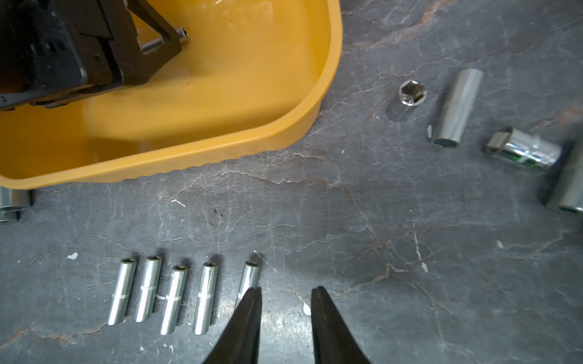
What translation of the gripper, in its own frame, lands the fingertips on the yellow tray at (231, 100)?
(A) left: 48 mm / up: 68 mm / forward: 122 mm (B) left: 48 mm / down: 68 mm / forward: 122 mm (C) right: 48 mm / up: 68 mm / forward: 122 mm (D) right: 48 mm / down: 68 mm / forward: 122 mm
=> (A)
How far to the left or right of where the gripper is pointing is the silver socket at (120, 296)?
(A) right: 137 mm (B) left: 137 mm
=> (B)
What forward advance puts the fingertips level with the silver socket at (120, 296)?
(A) 72 mm (B) 47 mm
=> (B)
